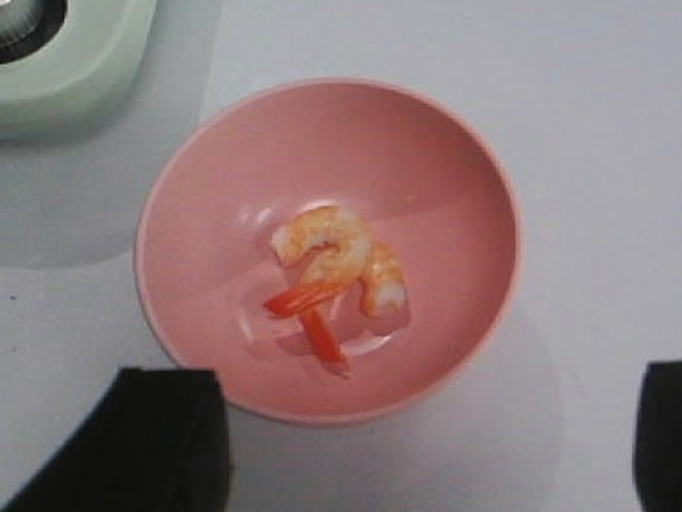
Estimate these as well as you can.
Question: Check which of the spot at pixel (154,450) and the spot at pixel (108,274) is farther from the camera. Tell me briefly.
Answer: That's the spot at pixel (108,274).

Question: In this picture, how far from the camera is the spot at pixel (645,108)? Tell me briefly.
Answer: It's 0.397 meters away.

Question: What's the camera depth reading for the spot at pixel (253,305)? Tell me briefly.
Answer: Somewhere near 0.352 meters.

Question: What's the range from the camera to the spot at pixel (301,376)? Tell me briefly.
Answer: 0.337 meters, roughly.

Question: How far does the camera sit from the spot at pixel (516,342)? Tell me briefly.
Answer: It's about 0.351 meters away.

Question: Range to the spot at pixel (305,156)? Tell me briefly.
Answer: About 0.356 meters from the camera.

